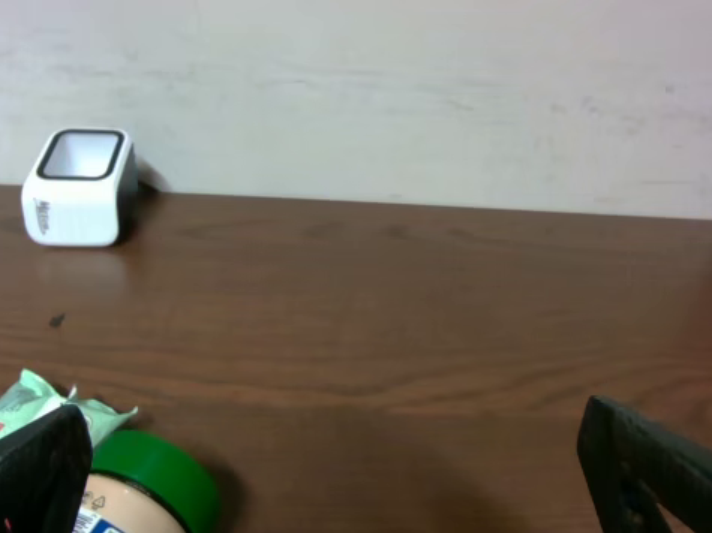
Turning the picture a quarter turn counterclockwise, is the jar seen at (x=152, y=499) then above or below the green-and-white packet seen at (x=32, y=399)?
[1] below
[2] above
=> 2
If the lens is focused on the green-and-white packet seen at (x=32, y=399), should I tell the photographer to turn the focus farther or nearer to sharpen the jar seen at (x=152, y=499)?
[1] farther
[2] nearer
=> 2
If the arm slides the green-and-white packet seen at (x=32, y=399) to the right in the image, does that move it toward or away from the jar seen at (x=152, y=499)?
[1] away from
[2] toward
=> 2
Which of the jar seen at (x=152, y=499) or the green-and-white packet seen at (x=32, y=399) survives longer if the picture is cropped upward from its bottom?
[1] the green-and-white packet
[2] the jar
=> 1
